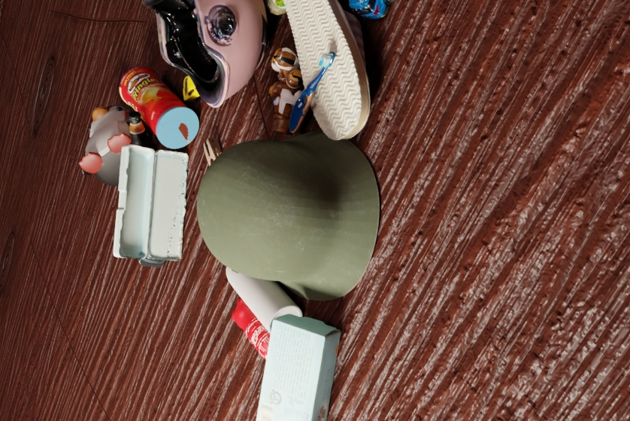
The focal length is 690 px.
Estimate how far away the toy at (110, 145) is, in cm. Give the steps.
Opposite edges: (124, 109), (99, 180)
Actual size parallel to the image plane ~ 15.9 cm
Size in pixels = sqrt((124 - 99)**2 + (180 - 109)**2) = 75 px
Distance = focal length * actual size / size in pixels = 690 * 15.9 / 75 = 146.3 cm
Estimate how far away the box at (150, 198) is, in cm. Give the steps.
Opposite edges: (155, 150), (147, 262)
Actual size parallel to the image plane ~ 20.0 cm
Size in pixels = sqrt((155 - 147)**2 + (262 - 150)**2) = 112 px
Distance = focal length * actual size / size in pixels = 690 * 20.0 / 112 = 123.2 cm
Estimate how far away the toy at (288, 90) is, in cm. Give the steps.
Opposite edges: (288, 47), (282, 134)
Actual size parallel to the image plane ~ 12.1 cm
Size in pixels = sqrt((288 - 282)**2 + (134 - 47)**2) = 87 px
Distance = focal length * actual size / size in pixels = 690 * 12.1 / 87 = 96.0 cm
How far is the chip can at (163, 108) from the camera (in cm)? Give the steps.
Opposite edges: (123, 74), (192, 141)
Actual size parallel to the image plane ~ 18.2 cm
Size in pixels = sqrt((192 - 123)**2 + (141 - 74)**2) = 96 px
Distance = focal length * actual size / size in pixels = 690 * 18.2 / 96 = 130.8 cm
